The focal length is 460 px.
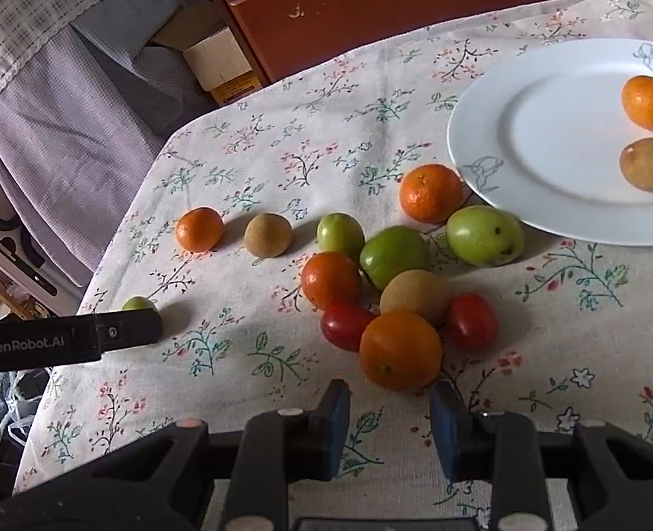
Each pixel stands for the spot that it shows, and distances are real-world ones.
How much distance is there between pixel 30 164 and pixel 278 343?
58.6cm

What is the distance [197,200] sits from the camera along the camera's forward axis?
1.254ft

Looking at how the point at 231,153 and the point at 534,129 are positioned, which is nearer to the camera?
the point at 534,129

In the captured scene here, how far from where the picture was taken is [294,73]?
1.476 feet

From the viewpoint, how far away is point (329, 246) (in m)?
0.233

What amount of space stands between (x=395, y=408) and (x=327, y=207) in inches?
5.78

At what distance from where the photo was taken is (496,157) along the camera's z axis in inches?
9.38

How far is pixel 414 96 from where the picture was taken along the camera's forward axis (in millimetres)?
339

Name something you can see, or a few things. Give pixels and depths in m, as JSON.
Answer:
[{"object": "white plate", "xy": [546, 137], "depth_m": 0.242}]

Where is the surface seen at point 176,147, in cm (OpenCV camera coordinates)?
(-16.5, -12.7, 47.4)

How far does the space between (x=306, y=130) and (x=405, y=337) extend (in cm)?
25.2

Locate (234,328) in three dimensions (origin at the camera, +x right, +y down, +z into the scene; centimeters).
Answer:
(-5.2, 3.5, 25.7)

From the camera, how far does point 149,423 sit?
0.780ft

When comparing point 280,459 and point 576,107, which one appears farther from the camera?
point 576,107

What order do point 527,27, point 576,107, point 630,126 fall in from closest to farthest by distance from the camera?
point 630,126, point 576,107, point 527,27

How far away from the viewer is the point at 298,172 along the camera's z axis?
0.339m

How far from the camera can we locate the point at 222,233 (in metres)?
0.317

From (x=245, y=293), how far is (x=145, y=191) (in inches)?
9.06
